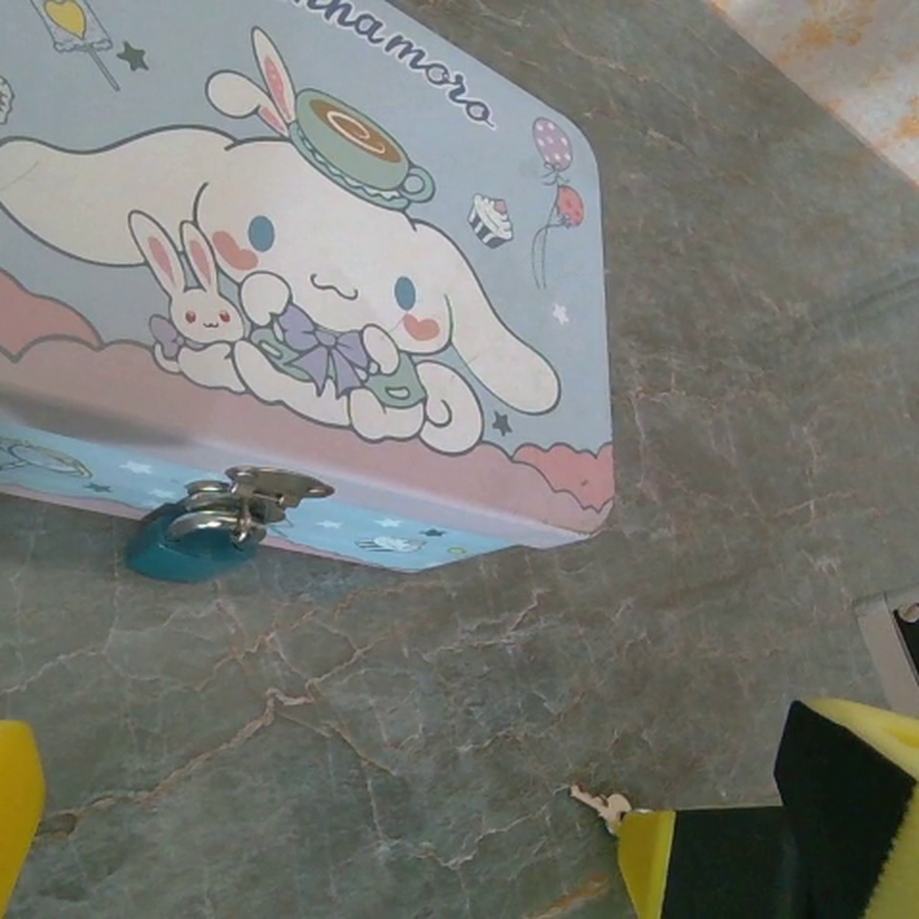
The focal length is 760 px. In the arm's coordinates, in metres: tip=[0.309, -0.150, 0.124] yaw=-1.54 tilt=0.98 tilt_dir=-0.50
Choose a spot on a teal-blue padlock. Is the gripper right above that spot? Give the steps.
Teal-blue padlock: at (207, 535)
Going straight down, the gripper lands at: (132, 738)
Offset right in the image ≈ 0.002 m
Offset up in the image ≈ 0.044 m
Image right, in the arm's axes = (cos(yaw), sin(yaw)) = (cos(-1.54), sin(-1.54)) = (0.031, -1.000)
Image up, in the arm's axes = (-sin(yaw), cos(yaw)) = (1.000, 0.031)
Move = offset right × image right + offset up × image up = 0.002 × (0.031, -1.000) + 0.044 × (1.000, 0.031) = (0.044, -0.001) m
Target = tip + move = (0.309, -0.150) + (0.044, -0.001) = (0.353, -0.151) m
Length of the move = √(0.044² + (-0.001)²) = 0.044 m
Lined up (within 0.02 m)? 0.044 ≥ 0.02, so no
